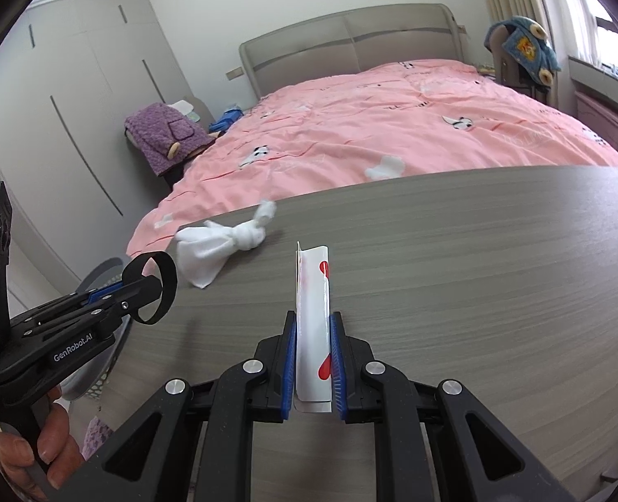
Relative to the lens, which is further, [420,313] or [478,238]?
[478,238]

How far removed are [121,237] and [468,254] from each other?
1.669 m

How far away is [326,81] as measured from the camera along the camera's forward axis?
58.42 inches

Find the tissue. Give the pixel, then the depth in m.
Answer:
[219, 248], 0.243 m

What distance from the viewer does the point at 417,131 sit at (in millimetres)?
471

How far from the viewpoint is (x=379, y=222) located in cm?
23.0

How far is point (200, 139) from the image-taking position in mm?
1420

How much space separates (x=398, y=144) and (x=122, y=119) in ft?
5.986

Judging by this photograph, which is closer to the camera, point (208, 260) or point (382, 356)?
point (382, 356)

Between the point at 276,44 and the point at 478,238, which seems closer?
the point at 478,238

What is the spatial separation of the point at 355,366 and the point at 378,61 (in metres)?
2.252

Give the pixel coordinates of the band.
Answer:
(169,282)

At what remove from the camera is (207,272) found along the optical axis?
9.73 inches

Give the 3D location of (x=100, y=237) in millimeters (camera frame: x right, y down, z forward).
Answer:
(-1201, -83, 1091)

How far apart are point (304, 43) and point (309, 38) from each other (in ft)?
0.204

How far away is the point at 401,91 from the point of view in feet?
2.691

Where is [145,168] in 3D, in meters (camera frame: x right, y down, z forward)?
(-1.168, -0.593, 1.459)

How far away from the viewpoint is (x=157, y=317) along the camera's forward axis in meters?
0.175

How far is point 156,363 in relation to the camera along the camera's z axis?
196 millimetres
